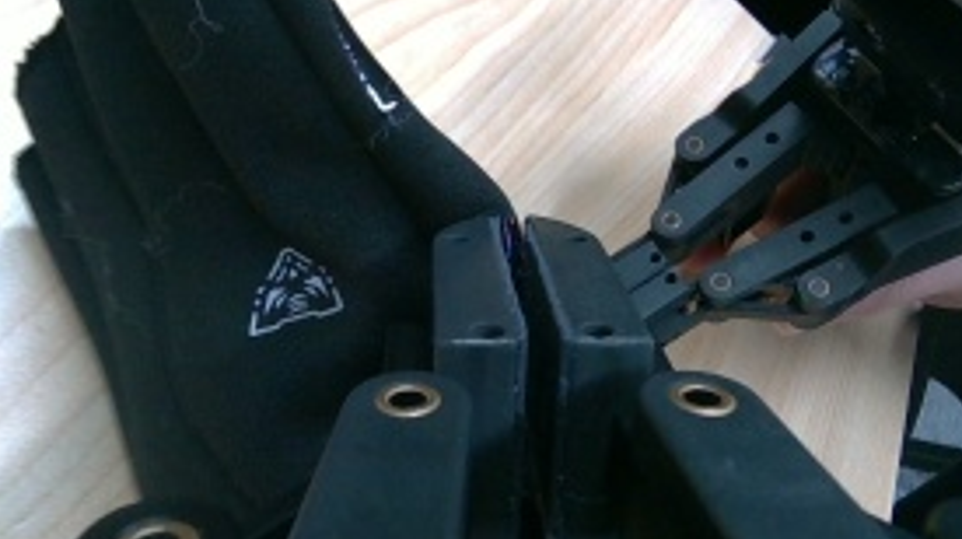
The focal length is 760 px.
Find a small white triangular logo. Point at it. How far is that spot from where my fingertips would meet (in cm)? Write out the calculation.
Where the fingertips would meet: at (527, 341), depth ≈ 11.2 cm
Small white triangular logo: at (292, 292), depth ≈ 12.5 cm
Ahead = object depth - fingertip depth = 12.5 - 11.2 = 1.3 cm
Right of the fingertips ≈ -3.7 cm
Down from the fingertips ≈ -0.7 cm
Distance = √(ahead² + right² + down²) = √(1.3² + (-3.7)² + (-0.7)²) = 4.0 cm
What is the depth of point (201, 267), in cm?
13.1
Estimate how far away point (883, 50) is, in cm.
16.9
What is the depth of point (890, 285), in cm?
20.0
